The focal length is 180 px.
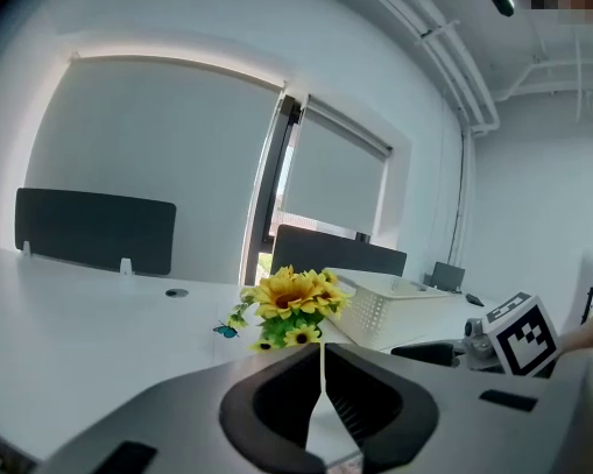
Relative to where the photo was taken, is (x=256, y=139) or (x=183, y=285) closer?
(x=183, y=285)

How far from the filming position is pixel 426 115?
3.616ft

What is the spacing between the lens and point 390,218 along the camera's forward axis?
41.90 inches

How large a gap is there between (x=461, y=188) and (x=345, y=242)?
1795mm

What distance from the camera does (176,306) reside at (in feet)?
1.254

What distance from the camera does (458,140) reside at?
138.8 centimetres

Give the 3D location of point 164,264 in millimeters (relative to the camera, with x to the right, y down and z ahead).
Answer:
(-442, 82, 525)

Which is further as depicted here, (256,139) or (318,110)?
(318,110)

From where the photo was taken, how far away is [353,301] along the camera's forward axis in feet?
1.232

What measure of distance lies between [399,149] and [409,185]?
29.6 cm

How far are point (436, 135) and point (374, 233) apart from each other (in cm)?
109.7

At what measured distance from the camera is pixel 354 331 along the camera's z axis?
0.356 metres

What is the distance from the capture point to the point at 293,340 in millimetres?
171

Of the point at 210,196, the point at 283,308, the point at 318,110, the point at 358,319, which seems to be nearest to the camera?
the point at 283,308

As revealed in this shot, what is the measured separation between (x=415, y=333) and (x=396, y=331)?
111mm

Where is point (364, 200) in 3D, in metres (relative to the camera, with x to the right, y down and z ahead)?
(0.442, -0.248, 1.110)

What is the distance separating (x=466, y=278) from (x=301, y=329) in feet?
7.356

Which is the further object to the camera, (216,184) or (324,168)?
(324,168)

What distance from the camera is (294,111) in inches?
36.58

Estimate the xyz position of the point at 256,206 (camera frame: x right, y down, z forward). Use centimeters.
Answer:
(-20.1, -15.5, 89.8)

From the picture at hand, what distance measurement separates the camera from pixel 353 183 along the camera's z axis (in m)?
1.063

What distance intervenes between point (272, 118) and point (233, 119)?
181 mm

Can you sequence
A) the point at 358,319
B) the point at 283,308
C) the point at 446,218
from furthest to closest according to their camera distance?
the point at 446,218, the point at 358,319, the point at 283,308
